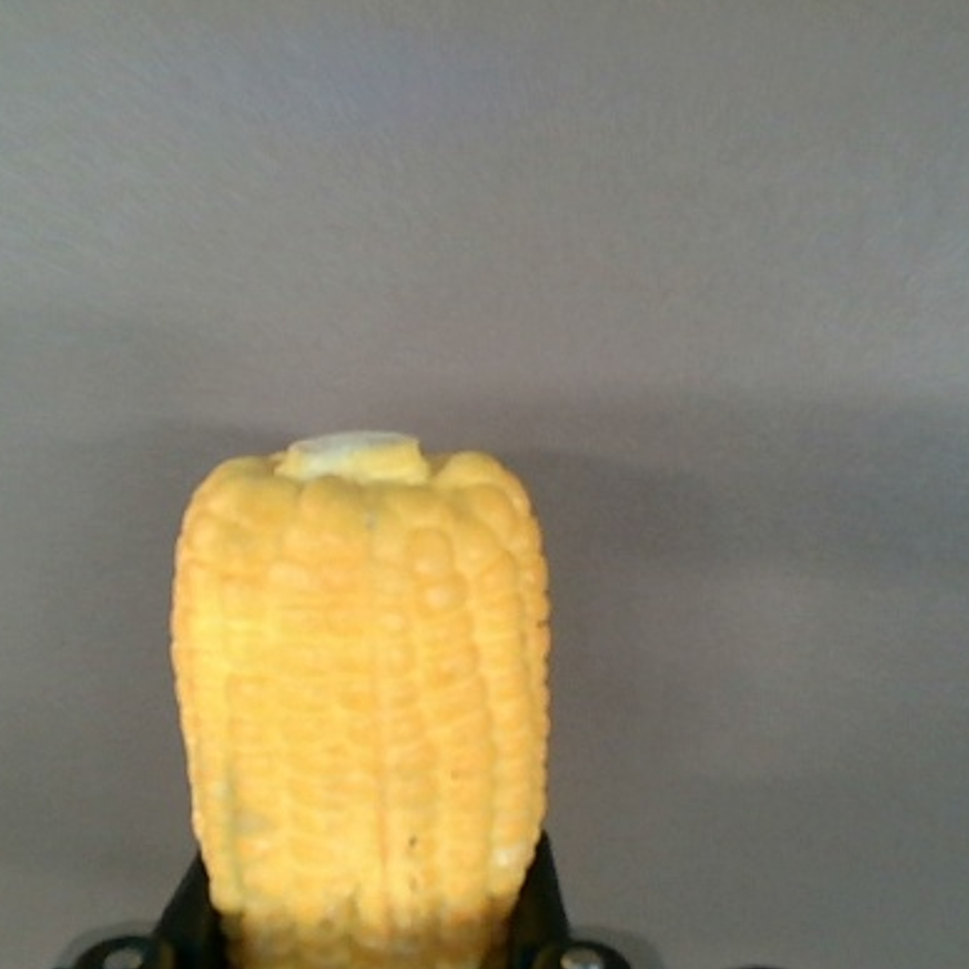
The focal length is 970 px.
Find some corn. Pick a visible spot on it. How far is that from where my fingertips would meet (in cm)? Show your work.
Where the fingertips would meet: pixel (383, 885), depth ≈ 16.4 cm
Corn: pixel (359, 574), depth ≈ 11.3 cm
Ahead = object depth - fingertip depth = 11.3 - 16.4 = -5.1 cm
Right of the fingertips ≈ 0.1 cm
Down from the fingertips ≈ -5.5 cm
Straight-line distance = √(ahead² + right² + down²) = √((-5.1)² + 0.1² + (-5.5)²) = 7.5 cm
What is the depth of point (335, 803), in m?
0.118
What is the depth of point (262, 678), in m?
0.115
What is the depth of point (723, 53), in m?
0.164
